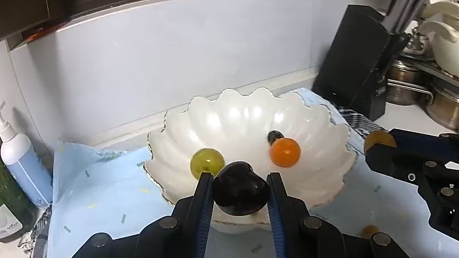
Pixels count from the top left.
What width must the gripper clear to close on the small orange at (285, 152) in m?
About 0.046 m.

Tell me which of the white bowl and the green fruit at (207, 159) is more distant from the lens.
The white bowl.

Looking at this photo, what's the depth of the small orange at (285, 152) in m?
About 0.326 m.

